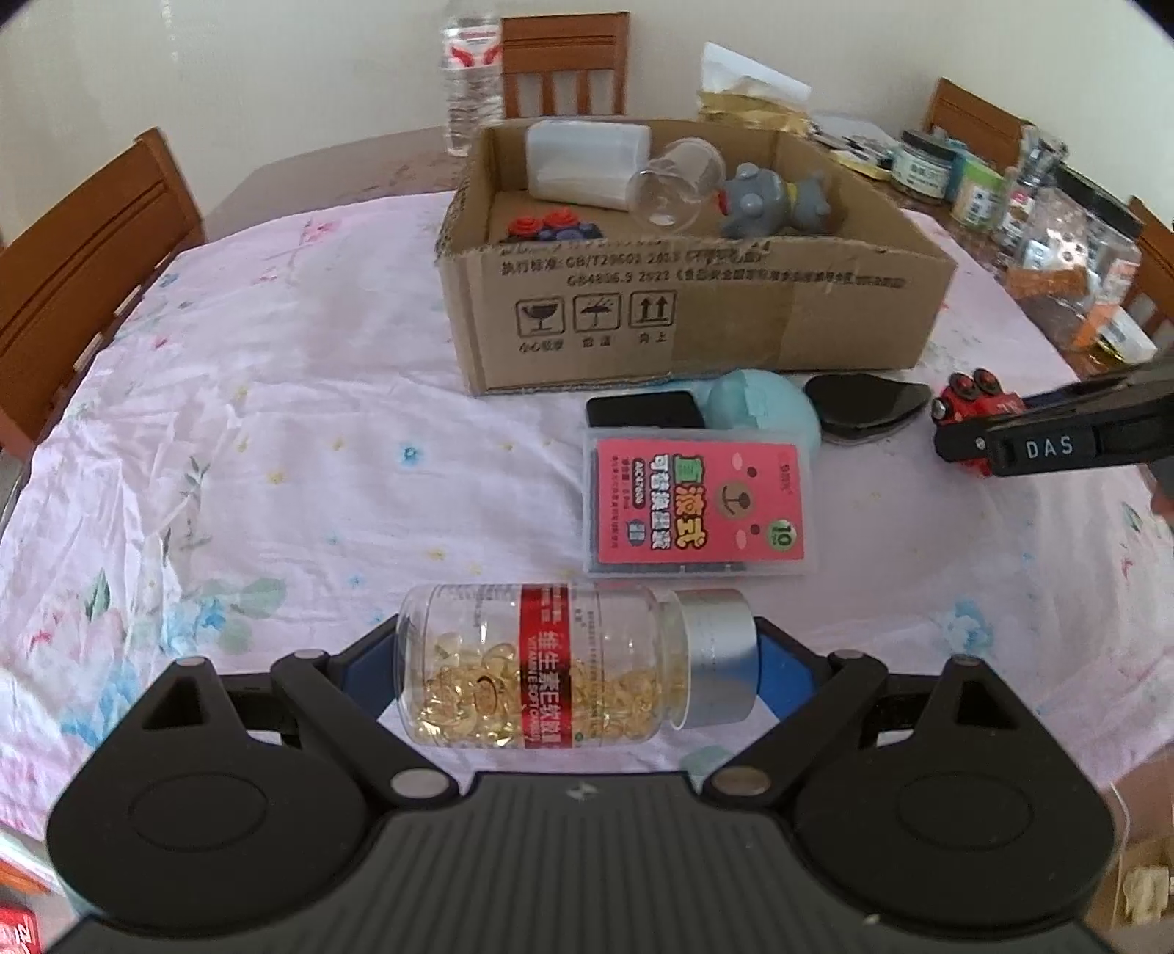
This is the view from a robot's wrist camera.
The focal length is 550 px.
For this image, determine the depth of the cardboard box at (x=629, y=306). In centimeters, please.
Roughly 22.1 centimeters.

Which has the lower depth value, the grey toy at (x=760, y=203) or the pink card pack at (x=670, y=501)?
Going with the pink card pack.

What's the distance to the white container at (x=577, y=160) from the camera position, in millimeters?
It's 331 millimeters away.

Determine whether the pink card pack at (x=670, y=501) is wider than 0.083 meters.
No.

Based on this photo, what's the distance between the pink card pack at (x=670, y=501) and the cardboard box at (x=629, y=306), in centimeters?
Roughly 8.7 centimeters.

